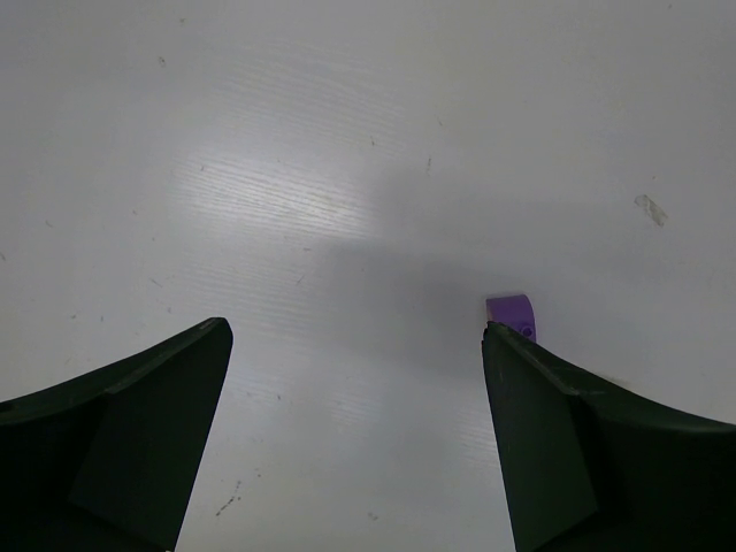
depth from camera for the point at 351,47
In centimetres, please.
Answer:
Somewhere near 33.2 cm.
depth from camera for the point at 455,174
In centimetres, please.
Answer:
Somewhere near 34.3 cm.
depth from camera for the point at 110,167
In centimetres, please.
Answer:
Somewhere near 34.7 cm.
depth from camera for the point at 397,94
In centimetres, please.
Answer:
Somewhere near 33.6 cm.
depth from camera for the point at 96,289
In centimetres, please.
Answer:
Somewhere near 36.1 cm.
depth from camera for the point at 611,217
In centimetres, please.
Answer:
Somewhere near 34.5 cm.
